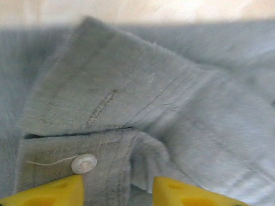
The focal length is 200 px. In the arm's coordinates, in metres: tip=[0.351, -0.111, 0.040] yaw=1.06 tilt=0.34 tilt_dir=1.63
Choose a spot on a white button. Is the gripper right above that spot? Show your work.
White button: at (83, 163)
Where the gripper would land: (114, 177)
Gap right in the image ≈ -0.016 m
Gap up in the image ≈ 0.012 m
Image right, in the arm's axes = (cos(yaw), sin(yaw)) = (cos(1.06), sin(1.06)) = (0.489, 0.872)
Image up, in the arm's axes = (-sin(yaw), cos(yaw)) = (-0.872, 0.489)
Move = gap right × image right + gap up × image up = -0.016 × (0.489, 0.872) + 0.012 × (-0.872, 0.489) = (-0.018, -0.008) m
Goal = tip + move = (0.351, -0.111) + (-0.018, -0.008) = (0.333, -0.119) m
Length of the move = √((-0.018)² + (-0.008)²) = 0.01970 m
Lined up (within 0.02 m)? 0.01970 < 0.02, so yes
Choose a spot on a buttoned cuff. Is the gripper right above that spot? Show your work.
Buttoned cuff: at (105, 111)
Where the gripper would land: (114, 177)
Gap right in the image ≈ -0.004 m
Gap up in the image ≈ 0.034 m
Image right, in the arm's axes = (cos(yaw), sin(yaw)) = (cos(1.06), sin(1.06)) = (0.489, 0.872)
Image up, in the arm's axes = (-sin(yaw), cos(yaw)) = (-0.872, 0.489)
Move = gap right × image right + gap up × image up = -0.004 × (0.489, 0.872) + 0.034 × (-0.872, 0.489) = (-0.032, 0.013) m
Goal = tip + move = (0.351, -0.111) + (-0.032, 0.013) = (0.319, -0.098) m
Length of the move = √((-0.032)² + 0.013²) = 0.035 m
Lined up (within 0.02 m)? 0.035 ≥ 0.02, so no
